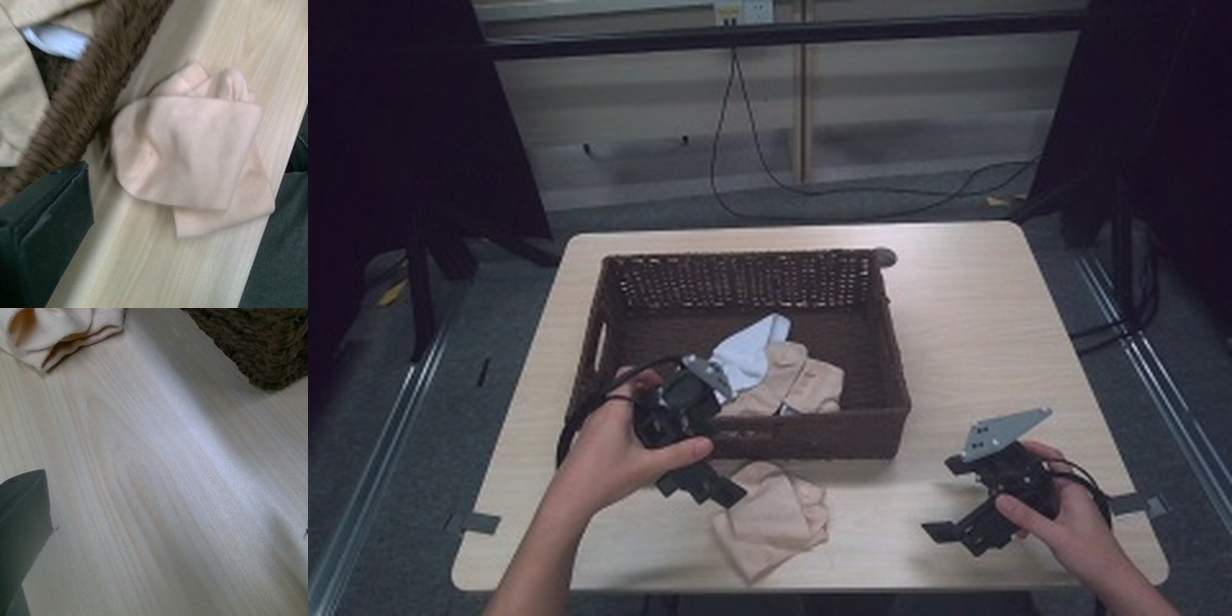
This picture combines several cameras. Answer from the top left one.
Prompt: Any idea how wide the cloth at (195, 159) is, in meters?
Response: 0.103 meters.

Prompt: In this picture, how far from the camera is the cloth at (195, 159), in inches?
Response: 7.8 inches.

